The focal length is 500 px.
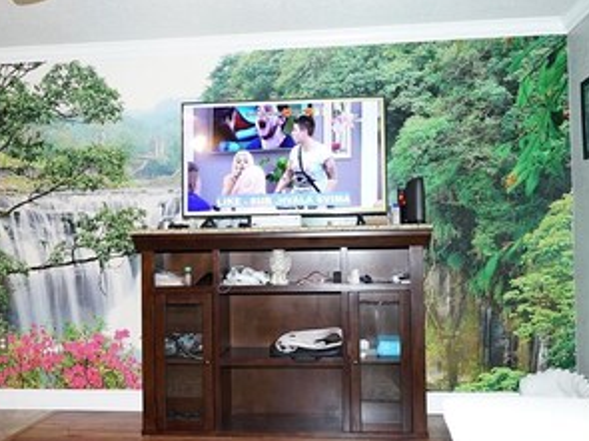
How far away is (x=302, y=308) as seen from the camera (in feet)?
10.0

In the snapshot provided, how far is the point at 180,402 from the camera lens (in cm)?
283

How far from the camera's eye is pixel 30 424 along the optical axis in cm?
296

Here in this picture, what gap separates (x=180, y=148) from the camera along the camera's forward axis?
3236 millimetres

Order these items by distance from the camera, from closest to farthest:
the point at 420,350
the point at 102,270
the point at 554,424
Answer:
the point at 554,424, the point at 420,350, the point at 102,270

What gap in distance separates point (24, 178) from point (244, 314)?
1737mm

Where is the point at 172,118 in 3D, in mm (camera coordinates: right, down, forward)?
(-791, -658, 3264)

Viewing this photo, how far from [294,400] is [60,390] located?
1.53 m

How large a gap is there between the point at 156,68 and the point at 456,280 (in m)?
2.33

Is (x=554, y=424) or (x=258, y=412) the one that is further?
(x=258, y=412)

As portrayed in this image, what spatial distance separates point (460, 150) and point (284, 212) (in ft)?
3.69

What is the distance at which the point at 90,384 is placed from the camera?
3.24m

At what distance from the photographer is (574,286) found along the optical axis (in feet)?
9.71

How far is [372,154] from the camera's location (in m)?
3.00

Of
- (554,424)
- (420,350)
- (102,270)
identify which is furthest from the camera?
(102,270)

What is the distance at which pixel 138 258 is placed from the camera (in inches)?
129

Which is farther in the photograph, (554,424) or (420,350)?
(420,350)

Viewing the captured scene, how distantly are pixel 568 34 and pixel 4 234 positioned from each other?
3752mm

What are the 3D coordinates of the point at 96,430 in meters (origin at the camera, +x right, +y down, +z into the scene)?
(-1.13, 1.20, 2.86)

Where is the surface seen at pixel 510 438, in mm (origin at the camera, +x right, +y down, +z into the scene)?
(579, 586, 1339)

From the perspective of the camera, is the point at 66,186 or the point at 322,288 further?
the point at 66,186

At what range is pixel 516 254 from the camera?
9.84 feet

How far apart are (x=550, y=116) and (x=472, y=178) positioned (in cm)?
58
